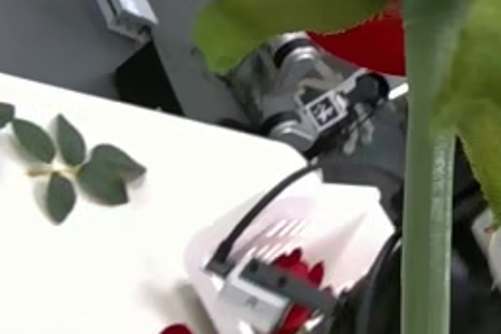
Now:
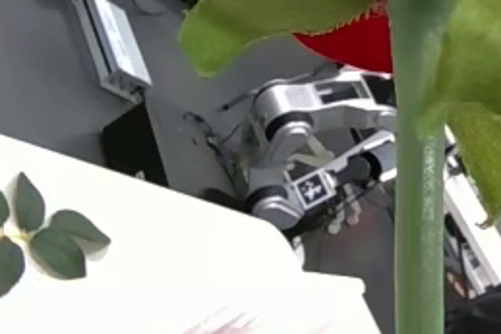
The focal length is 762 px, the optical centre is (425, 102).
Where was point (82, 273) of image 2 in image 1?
[125, 199]
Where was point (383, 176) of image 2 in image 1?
[392, 94]
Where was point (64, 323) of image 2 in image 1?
[116, 242]
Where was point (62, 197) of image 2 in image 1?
[98, 134]
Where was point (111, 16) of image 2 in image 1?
out of view
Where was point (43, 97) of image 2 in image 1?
[54, 44]
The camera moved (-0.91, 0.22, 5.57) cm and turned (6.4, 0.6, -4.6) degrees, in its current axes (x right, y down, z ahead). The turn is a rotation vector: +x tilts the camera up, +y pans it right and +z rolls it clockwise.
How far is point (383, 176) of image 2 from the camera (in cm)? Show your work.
Match in image 1: (392, 94)
Lens distortion: small
Corrected for the turn = (392, 94) rotated by (-6.4, -0.6, 4.6) degrees = (381, 176)
Shift in x = 381 - 383 = -2 px, too small to triangulate
Depth: about 215.3 cm
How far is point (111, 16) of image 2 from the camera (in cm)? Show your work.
Match in image 1: out of view, so can't triangulate
Depth: about 274.6 cm
